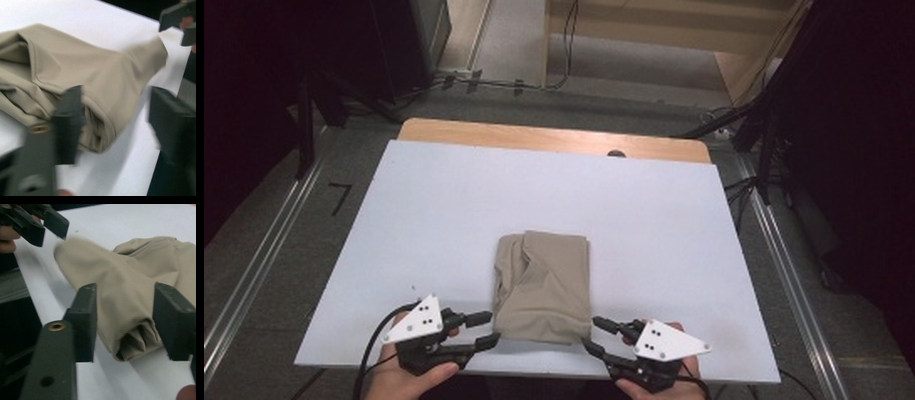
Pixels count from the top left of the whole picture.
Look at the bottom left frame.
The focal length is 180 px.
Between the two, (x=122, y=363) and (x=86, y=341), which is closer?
(x=86, y=341)

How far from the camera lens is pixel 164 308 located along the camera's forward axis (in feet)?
0.27

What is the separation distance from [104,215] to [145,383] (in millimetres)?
421

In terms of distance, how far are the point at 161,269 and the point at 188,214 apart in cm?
30.2

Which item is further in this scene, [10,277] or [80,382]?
[10,277]

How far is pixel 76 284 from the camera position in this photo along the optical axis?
0.19 m

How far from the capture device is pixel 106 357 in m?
0.17

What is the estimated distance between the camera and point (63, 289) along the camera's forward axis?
0.830 ft

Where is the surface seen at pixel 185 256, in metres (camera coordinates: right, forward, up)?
(0.135, 0.264, 0.070)

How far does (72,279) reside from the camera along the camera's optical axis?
0.20 m

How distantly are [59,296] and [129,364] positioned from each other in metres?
0.13

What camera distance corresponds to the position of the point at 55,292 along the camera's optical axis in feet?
0.81

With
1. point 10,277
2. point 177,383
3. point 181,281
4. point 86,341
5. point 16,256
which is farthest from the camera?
point 10,277

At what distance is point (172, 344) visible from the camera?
75mm

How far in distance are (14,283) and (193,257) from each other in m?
1.31

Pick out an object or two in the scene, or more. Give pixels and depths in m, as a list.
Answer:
- garment (169, 268): 0.238 m

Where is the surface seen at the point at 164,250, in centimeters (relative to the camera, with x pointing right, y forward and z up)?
(9.7, 25.0, 7.5)

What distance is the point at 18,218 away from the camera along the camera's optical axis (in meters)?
0.20
